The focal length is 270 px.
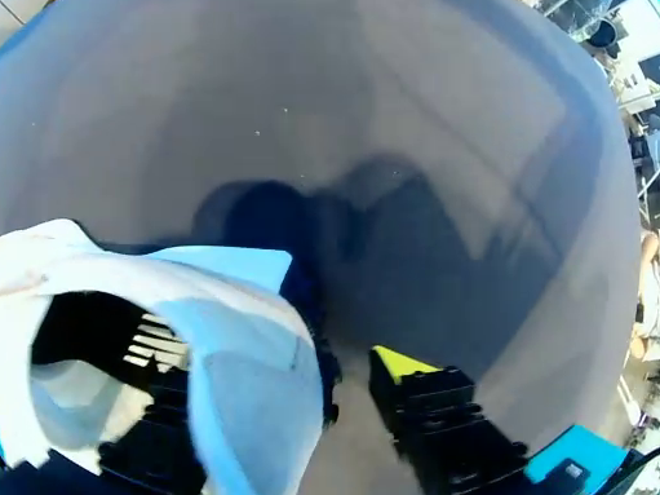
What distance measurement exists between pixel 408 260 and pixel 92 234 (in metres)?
0.206

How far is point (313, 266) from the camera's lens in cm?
15.2

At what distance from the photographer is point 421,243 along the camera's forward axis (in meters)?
0.163

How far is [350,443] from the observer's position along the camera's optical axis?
0.519ft

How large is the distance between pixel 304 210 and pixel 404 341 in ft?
0.336

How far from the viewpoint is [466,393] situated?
0.072m

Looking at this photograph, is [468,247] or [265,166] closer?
[265,166]

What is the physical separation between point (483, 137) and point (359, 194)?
11.4cm

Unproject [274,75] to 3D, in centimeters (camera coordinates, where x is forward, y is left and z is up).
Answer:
(14.6, 3.4, 10.9)

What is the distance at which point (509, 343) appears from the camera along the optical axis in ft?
0.587

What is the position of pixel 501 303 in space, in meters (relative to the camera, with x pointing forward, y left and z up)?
(0.176, -0.131, -0.042)

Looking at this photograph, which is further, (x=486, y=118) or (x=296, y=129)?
(x=486, y=118)

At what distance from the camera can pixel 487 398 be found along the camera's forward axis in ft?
0.582

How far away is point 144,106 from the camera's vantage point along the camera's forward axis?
0.433 ft

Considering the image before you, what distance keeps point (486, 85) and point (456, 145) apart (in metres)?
0.080

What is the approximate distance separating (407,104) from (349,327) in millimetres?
149

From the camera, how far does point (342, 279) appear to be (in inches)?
6.10

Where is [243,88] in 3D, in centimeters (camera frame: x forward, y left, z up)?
(14.3, 5.3, 9.9)

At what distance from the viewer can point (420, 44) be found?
16.3cm

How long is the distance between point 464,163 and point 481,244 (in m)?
0.058

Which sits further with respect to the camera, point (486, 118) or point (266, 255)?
point (486, 118)
